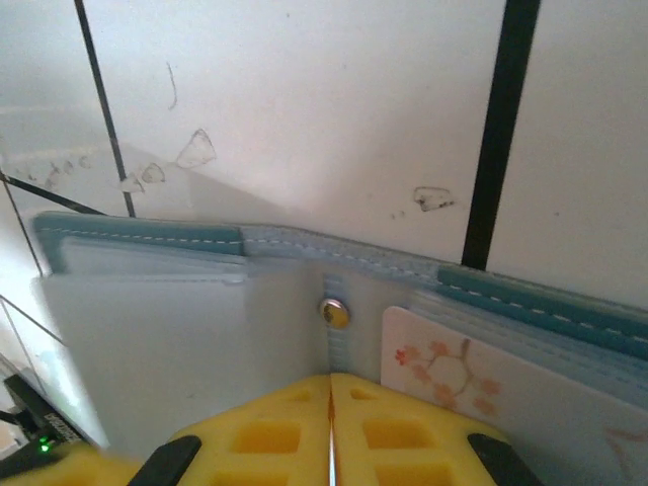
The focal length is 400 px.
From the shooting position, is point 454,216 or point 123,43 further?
point 123,43

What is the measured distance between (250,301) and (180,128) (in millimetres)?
43

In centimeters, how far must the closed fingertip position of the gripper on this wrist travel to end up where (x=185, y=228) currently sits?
5.4

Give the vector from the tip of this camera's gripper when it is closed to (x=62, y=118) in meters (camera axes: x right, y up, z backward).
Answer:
(-0.083, 0.074, -0.029)

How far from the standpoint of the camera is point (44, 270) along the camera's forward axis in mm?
193

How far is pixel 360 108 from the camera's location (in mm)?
65

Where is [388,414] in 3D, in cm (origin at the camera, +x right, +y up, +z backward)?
(1.1, -2.9, -7.0)

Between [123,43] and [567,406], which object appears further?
[123,43]

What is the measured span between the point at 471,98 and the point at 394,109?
12mm

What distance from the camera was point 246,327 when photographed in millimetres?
91

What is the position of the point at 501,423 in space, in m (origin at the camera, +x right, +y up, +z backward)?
(0.031, -0.031, -0.070)

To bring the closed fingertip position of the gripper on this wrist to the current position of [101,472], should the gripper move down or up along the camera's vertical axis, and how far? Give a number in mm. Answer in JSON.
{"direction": "down", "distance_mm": 18}

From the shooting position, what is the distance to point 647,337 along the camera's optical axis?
0.174 ft

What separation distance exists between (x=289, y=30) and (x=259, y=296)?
0.051 metres

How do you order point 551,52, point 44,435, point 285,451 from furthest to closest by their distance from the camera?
point 44,435
point 285,451
point 551,52

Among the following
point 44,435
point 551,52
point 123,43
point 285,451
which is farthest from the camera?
point 44,435

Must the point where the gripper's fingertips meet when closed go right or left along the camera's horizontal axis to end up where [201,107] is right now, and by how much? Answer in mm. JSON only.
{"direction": "left", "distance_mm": 28}

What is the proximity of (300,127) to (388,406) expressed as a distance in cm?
5.3

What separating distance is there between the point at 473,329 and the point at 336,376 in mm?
32

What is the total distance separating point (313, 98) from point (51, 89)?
9.7cm

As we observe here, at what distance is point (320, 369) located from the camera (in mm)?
94

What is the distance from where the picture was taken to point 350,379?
8.4cm

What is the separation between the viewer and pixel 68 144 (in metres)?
0.127

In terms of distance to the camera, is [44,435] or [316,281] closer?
[316,281]

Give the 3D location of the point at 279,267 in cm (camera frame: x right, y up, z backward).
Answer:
(-0.9, -0.4, -8.5)

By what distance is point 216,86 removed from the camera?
8.1cm

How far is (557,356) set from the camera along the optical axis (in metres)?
0.060
